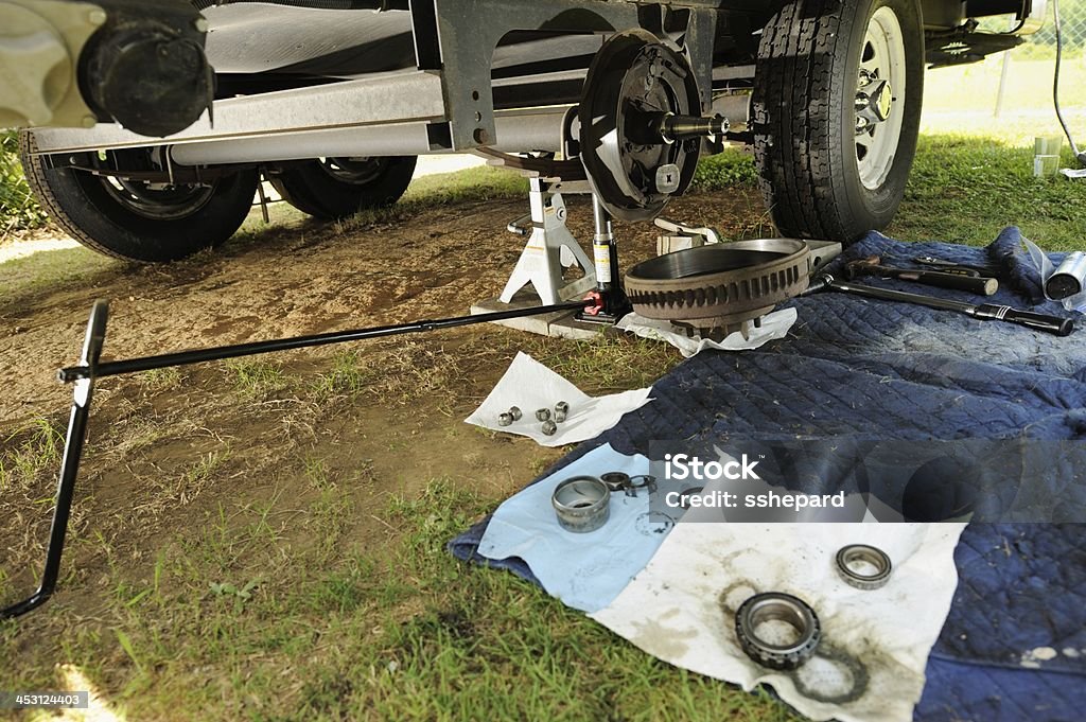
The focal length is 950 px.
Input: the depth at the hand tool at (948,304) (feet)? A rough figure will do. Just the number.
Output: 5
